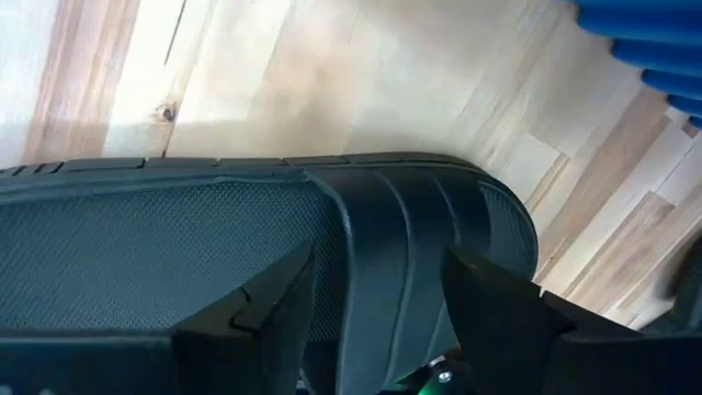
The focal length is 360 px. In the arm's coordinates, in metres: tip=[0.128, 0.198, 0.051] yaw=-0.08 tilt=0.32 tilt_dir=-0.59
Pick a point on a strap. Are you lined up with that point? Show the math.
Strap: at (396, 237)
Where the gripper would land: (379, 249)
Gap right in the image ≈ 0.007 m
Gap up in the image ≈ 0.001 m
Image right, in the arm's axes = (cos(yaw), sin(yaw)) = (cos(-0.08), sin(-0.08)) = (0.997, -0.080)
Image up, in the arm's axes = (-sin(yaw), cos(yaw)) = (0.080, 0.997)
Move = gap right × image right + gap up × image up = 0.007 × (0.997, -0.080) + 0.001 × (0.080, 0.997) = (0.007, 0.000) m
New position = tip + move = (0.128, 0.198) + (0.007, 0.000) = (0.135, 0.198) m
Length of the move = √(0.007² + 0.000²) = 0.007 m
Lined up (within 0.02 m)? 0.007 < 0.02, so yes
